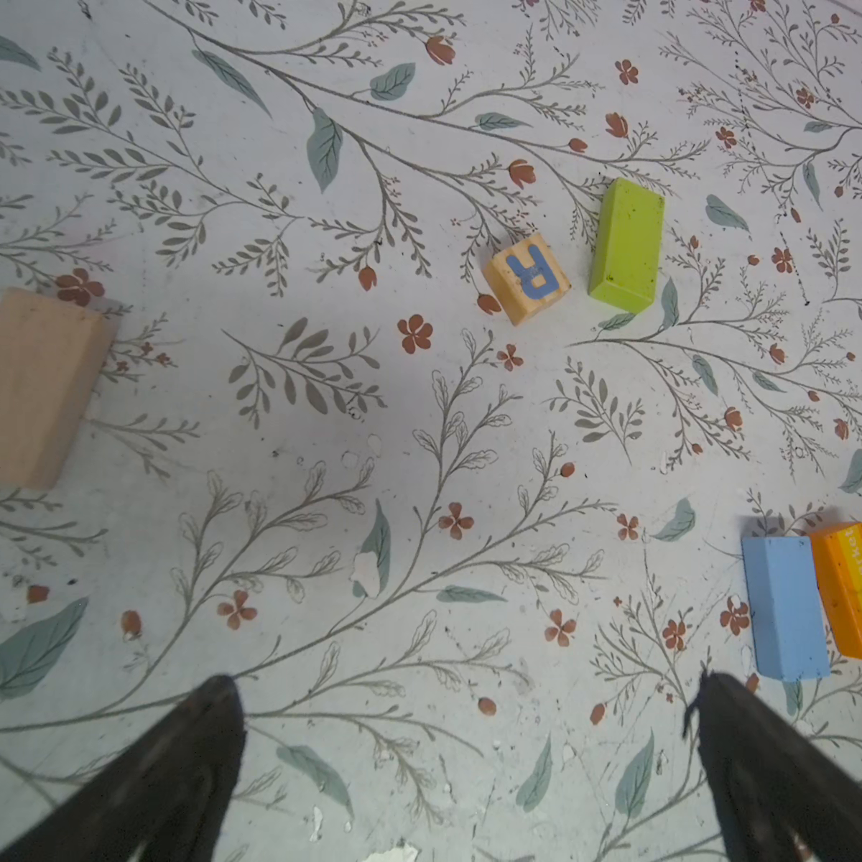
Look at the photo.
(1) In which direction, leftward or rightward from the camera, would a sideways sweep of the tan block @ 17,388 bring it into contact with the lime-green block @ 626,246?
Solution: rightward
(2) If a waterline drawn on the image rose steadily from its bottom edge, which of the tan block @ 17,388 or the lime-green block @ 626,246 would it reach first?
Solution: the tan block
(3) Shifting the gripper to the camera's right: is that moving closer to the lime-green block @ 626,246?
Solution: yes
